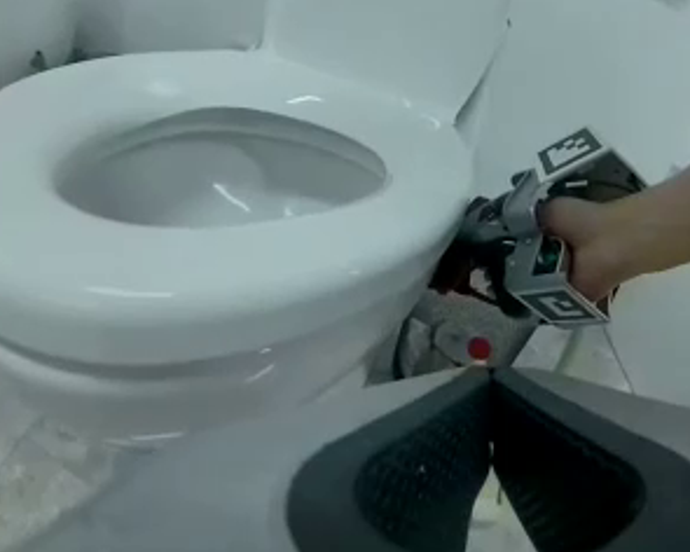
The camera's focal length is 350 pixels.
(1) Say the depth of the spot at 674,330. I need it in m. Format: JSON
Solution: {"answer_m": 0.540}
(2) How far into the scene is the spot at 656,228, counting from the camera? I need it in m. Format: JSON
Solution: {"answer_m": 0.163}
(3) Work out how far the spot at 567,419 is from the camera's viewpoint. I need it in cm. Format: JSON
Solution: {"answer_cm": 7.1}
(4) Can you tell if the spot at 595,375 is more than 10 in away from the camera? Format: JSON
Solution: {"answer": true}
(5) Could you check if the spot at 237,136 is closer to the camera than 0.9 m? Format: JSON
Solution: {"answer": true}
